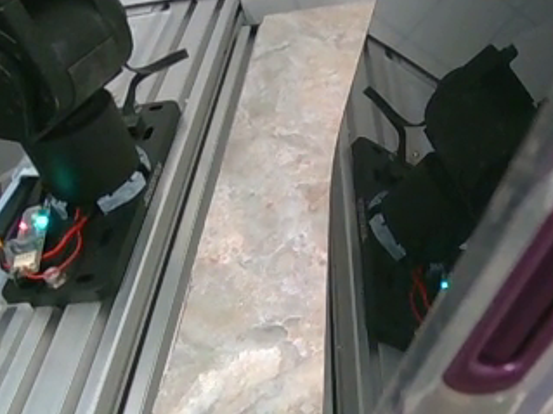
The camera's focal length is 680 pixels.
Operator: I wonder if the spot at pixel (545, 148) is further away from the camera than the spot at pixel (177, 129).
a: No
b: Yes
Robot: a
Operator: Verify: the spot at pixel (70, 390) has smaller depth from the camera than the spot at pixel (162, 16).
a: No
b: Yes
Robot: b
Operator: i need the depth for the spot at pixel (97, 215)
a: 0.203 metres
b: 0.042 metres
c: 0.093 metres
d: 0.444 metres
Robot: d
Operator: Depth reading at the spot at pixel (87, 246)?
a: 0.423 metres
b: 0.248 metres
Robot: a
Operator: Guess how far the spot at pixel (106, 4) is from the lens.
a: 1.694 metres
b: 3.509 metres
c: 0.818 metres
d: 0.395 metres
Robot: d
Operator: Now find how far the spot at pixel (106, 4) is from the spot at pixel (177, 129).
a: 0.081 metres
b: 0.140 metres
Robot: b
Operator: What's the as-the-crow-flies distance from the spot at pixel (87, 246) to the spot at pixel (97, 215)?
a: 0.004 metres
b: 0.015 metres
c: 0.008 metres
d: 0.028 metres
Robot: d
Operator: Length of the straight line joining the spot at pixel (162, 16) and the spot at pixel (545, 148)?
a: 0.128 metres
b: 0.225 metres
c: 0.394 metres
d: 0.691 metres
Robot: d
